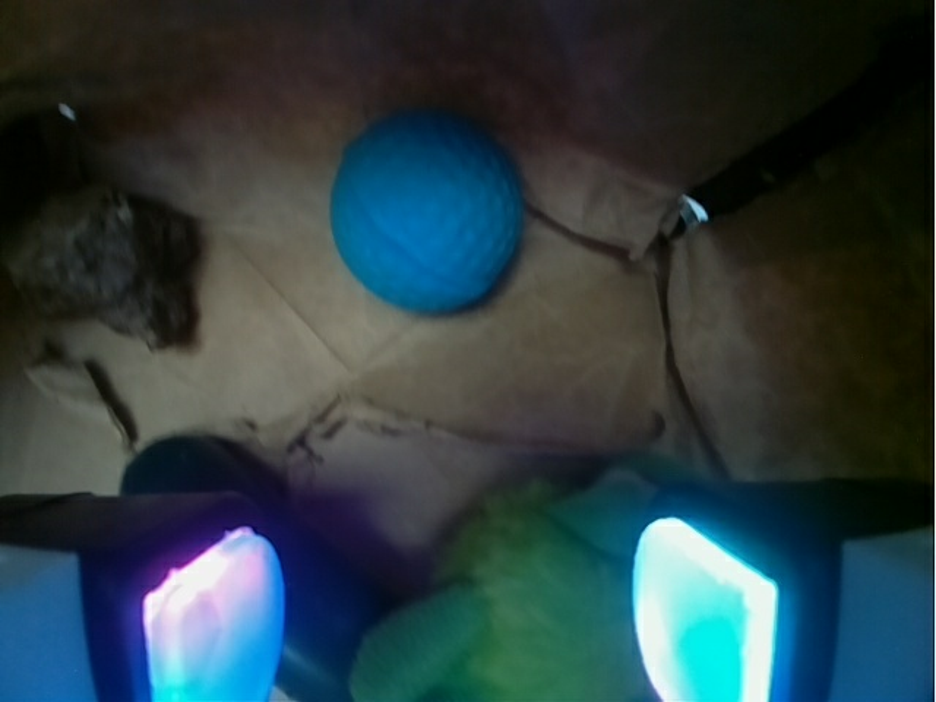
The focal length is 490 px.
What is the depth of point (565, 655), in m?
0.071
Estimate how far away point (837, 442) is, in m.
0.088
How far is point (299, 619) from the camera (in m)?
0.079
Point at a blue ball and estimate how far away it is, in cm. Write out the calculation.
Position in the image: (427, 201)
Edges: (427, 111), (427, 312)
Size in pixels = 312 - 111 = 201 px
Real size ≈ 3.9 cm
Distance from the camera = focal length * real size / size in pixels = 490 * 3.9 / 201 = 9.5 cm
